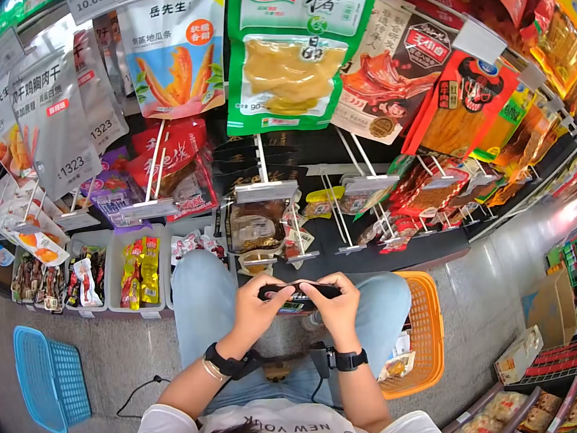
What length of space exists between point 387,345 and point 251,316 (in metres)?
0.317

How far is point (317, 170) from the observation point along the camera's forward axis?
0.756 metres

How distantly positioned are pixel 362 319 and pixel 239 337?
0.915 ft

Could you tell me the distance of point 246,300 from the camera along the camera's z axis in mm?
354

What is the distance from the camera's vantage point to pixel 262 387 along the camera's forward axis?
17.02 inches

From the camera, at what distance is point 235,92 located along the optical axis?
0.275m

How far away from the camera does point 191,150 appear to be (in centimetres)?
42.2

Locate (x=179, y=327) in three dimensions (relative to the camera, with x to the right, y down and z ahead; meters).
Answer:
(-0.245, 0.246, 0.458)

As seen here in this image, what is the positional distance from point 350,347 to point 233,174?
344 mm

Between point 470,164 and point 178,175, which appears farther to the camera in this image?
point 470,164

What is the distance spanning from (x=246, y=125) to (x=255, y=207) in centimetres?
15.4

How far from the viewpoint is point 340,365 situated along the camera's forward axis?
345 millimetres

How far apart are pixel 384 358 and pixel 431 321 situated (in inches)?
16.41

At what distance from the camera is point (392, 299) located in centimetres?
47.3

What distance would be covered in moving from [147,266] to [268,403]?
63.9 cm

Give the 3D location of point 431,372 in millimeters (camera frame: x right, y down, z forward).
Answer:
(504, 560, 611)

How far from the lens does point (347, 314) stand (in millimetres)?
363

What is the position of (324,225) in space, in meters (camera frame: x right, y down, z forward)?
(0.151, 0.041, 1.023)

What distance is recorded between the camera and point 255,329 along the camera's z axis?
1.122ft
